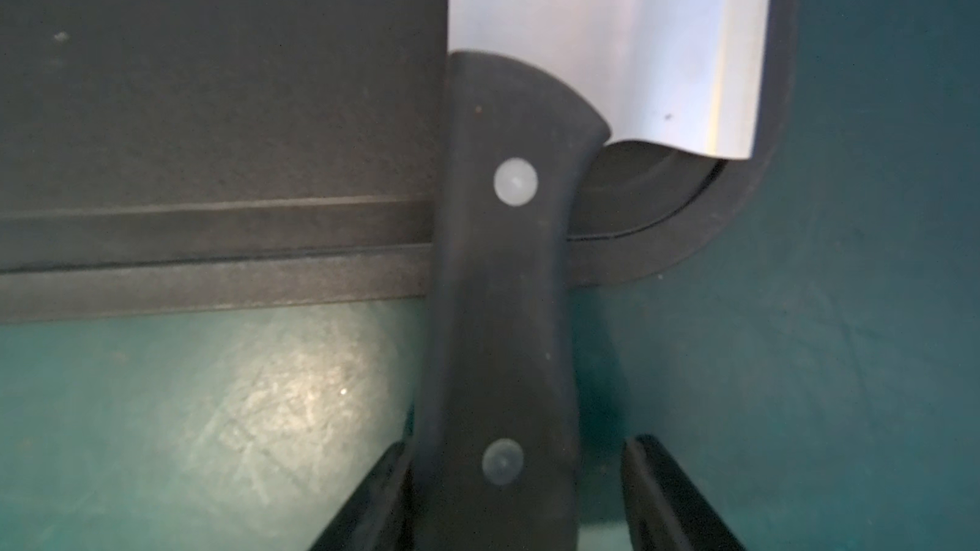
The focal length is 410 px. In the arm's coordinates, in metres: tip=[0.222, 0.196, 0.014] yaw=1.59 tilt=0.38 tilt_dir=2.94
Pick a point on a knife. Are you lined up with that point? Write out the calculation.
Knife: at (514, 268)
Spot straight below the gripper: (530, 486)
Error right in the image ≈ -0.006 m
Error up in the image ≈ 0.049 m
Image right, in the arm's axes = (cos(yaw), sin(yaw)) = (cos(1.59), sin(1.59)) = (-0.019, 1.000)
Image up, in the arm's axes = (-sin(yaw), cos(yaw)) = (-1.000, -0.019)
Move = error right * image right + error up * image up = -0.006 * (-0.019, 1.000) + 0.049 * (-1.000, -0.019) = (-0.049, -0.007) m
New position = tip + move = (0.222, 0.196) + (-0.049, -0.007) = (0.173, 0.189) m
Distance to move = sqrt((-0.049)^2 + (-0.007)^2) = 0.049 m
Lined up (within 0.02 m)? 0.049 >= 0.02, so no
